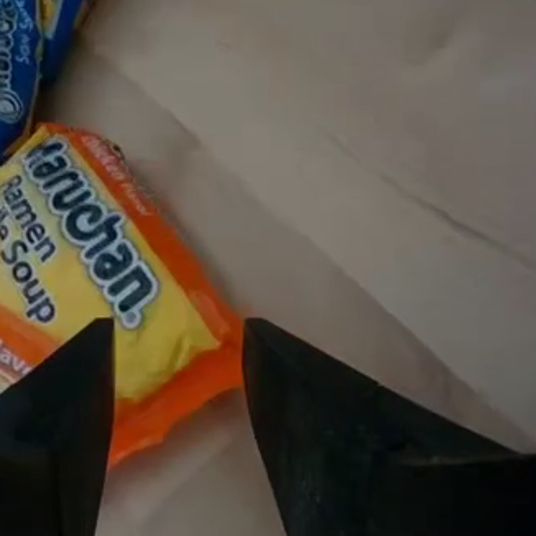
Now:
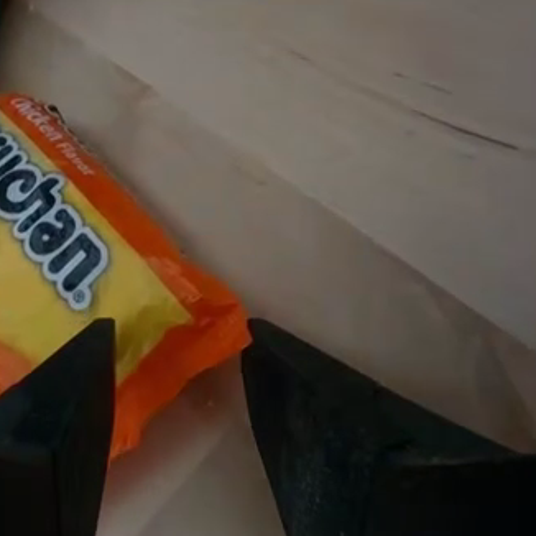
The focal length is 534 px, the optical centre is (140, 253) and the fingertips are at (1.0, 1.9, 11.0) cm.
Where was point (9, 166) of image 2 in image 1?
[79, 199]
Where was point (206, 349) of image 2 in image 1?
[229, 372]
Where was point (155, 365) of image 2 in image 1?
[185, 380]
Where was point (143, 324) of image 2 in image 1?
[180, 346]
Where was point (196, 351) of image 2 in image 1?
[221, 372]
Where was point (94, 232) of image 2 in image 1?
[147, 266]
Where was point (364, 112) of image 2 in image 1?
[375, 191]
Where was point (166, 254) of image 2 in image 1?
[204, 290]
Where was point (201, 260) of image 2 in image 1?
[230, 296]
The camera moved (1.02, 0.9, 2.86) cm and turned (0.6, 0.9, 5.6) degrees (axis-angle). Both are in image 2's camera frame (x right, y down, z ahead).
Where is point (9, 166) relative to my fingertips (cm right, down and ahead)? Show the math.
Same point in image 1: (79, 199)
Lens distortion: small
Corrected for the turn = (79, 199) rotated by (-0.6, -0.9, -5.6) degrees = (66, 211)
Parallax in x = 66 - 9 = 57 px
Pixels from centre = 66 - 140 = -74 px
Depth = (focal length * move right - pixels from centre * move ahead) / parallax = (534 * 1.02 - (-74) * 2.86) / 57 = (544.68 - (-211.64)) / 57 = 756.32 / 57 = 13.3 cm
Right of the camera = (x - centre x) * depth / focal length = (9 - 140) * 13.3 / 534 = -3.3 cm
Down from the camera = (y - centre y) * depth / focal length = (166 - 253) * 13.3 / 534 = -2.2 cm
Offset = (right, down, depth) - fingertips = (-3.3, -2.2, 13.3) - (1.0, 1.9, 11.0) = (-4.3, -4.1, 2.3) cm
Between the fingers? no
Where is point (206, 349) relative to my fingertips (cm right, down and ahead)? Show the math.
Same point in image 1: (229, 372)
Lens distortion: small
Corrected for the turn = (229, 372) rotated by (-0.6, -0.9, -5.6) degrees = (232, 369)
Parallax in x = 232 - 206 = 26 px
Pixels from centre = 232 - 140 = 92 px
Depth = (focal length * move right - pixels from centre * move ahead) / parallax = (534 * 1.02 - 92 * 2.86) / 26 = (544.68 - 263.12) / 26 = 281.56 / 26 = 10.8 cm
Right of the camera = (x - centre x) * depth / focal length = (206 - 140) * 10.8 / 534 = 1.3 cm
Down from the camera = (y - centre y) * depth / focal length = (349 - 253) * 10.8 / 534 = 1.9 cm
Offset = (right, down, depth) - fingertips = (1.3, 1.9, 10.8) - (1.0, 1.9, 11.0) = (0.3, 0.0, -0.2) cm
Between the fingers? yes
